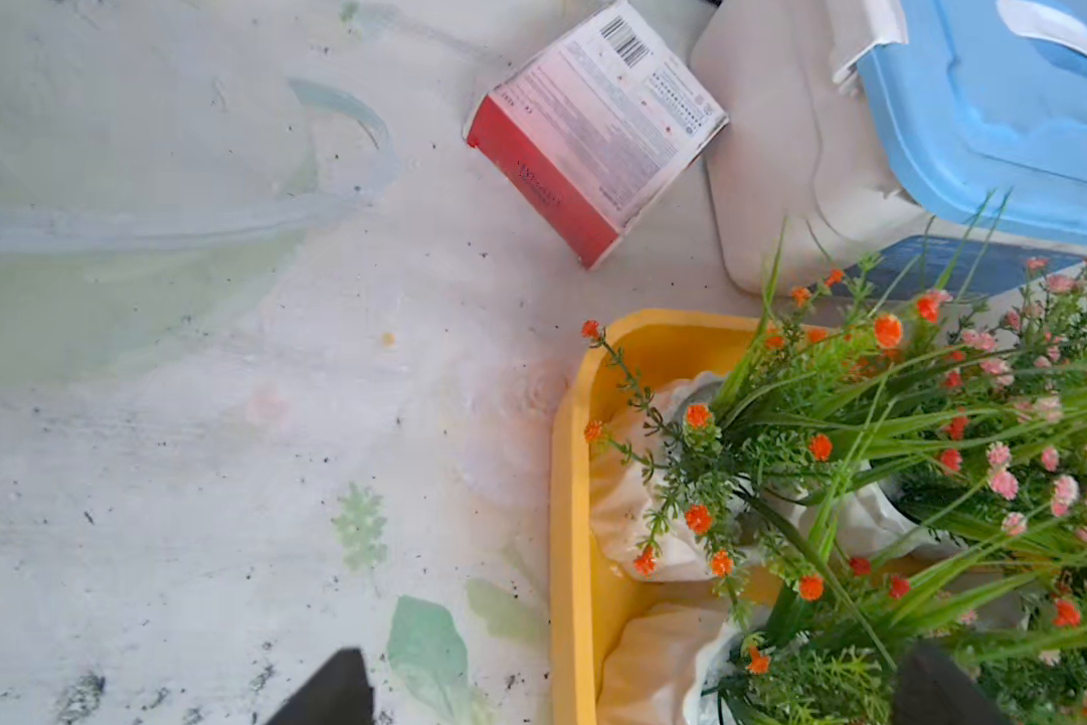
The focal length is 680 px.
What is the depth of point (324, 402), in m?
0.314
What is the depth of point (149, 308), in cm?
29.3
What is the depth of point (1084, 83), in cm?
39.7
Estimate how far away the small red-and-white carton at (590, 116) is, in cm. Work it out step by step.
Actual size ≈ 10.0 cm
Opposite edges: (534, 57), (660, 190)
Size in pixels = sqrt((660 - 534)^2 + (190 - 57)^2) = 183 px
Distance from the camera = focal length * actual size / size in pixels = 680 * 10.0 / 183 = 37.2 cm
